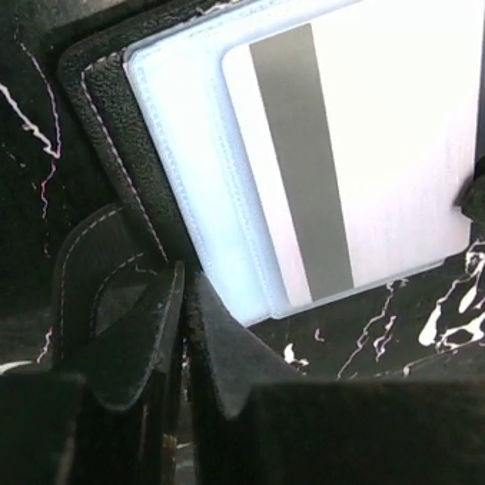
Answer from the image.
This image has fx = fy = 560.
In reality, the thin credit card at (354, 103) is 5.7 cm wide.
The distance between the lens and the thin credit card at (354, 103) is 12.4 cm.
